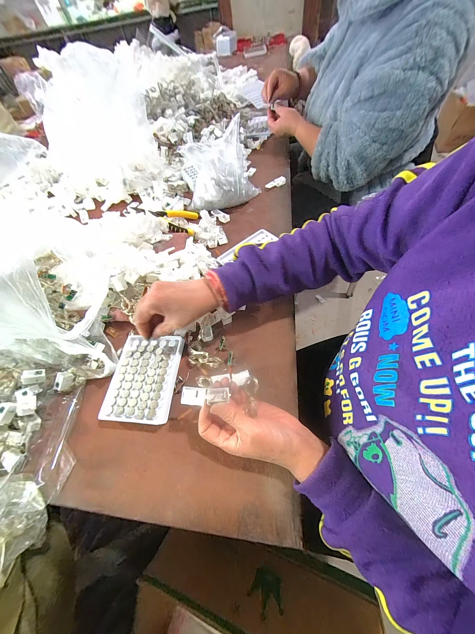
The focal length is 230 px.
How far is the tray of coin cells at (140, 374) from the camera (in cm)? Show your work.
Edge pixels: (151, 338), (132, 423)
Real span ≈ 13.1 cm
Span in the image = √((151 - 132)² + (423 - 338)²) = 87 px
Distance from the camera = focal length · real span / span in the image = 230 · 13.1 / 87 = 34.6 cm
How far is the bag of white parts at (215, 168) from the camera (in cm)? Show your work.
Edge pixels: (233, 117), (254, 197)
Real span ≈ 19.0 cm
Span in the image = √((254 - 233)² + (197 - 117)²) = 83 px
Distance from the camera = focal length · real span / span in the image = 230 · 19.0 / 83 = 52.7 cm
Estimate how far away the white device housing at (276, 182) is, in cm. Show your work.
Edge pixels: (265, 188), (285, 178)
Real span ≈ 5.9 cm
Span in the image = √((285 - 265)² + (188 - 178)²) = 22 px
Distance from the camera = focal length · real span / span in the image = 230 · 5.9 / 22 = 61.7 cm
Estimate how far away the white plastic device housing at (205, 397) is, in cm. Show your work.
Edge pixels: (180, 396), (229, 397)
Real span ≈ 5.8 cm
Span in the image = √((229 - 180)² + (397 - 396)²) = 49 px
Distance from the camera = focal length · real span / span in the image = 230 · 5.8 / 49 = 27.2 cm
